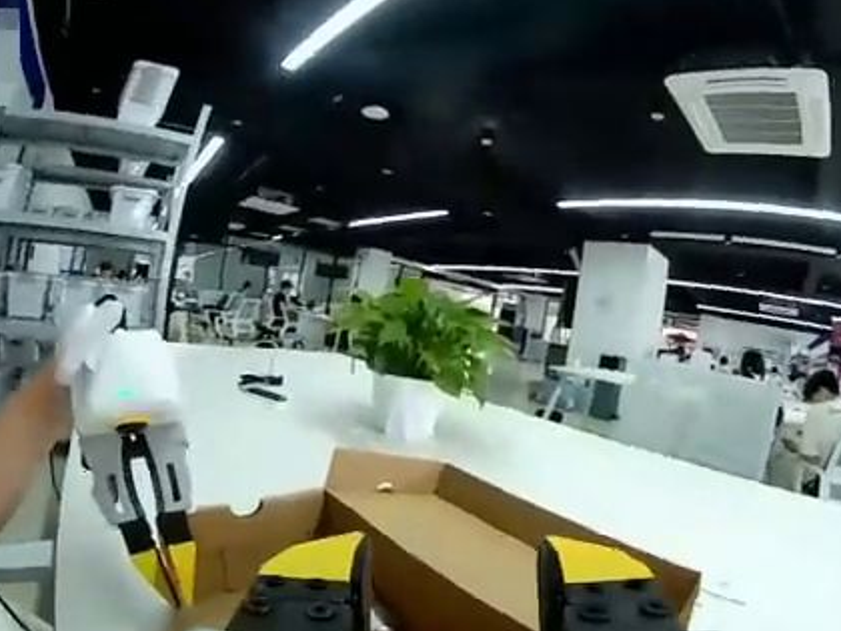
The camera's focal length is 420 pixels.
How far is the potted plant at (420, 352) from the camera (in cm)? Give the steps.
Real size ≈ 25.7 cm
Edges: (375, 372), (493, 322)
Apparent size = √((493 − 375)² + (372 − 322)²) = 128 px
Depth = focal length × real size ÷ apparent size = 420 × 25.7 ÷ 128 = 84.3 cm
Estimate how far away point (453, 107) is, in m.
2.897
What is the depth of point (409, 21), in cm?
195.2
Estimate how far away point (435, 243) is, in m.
5.224
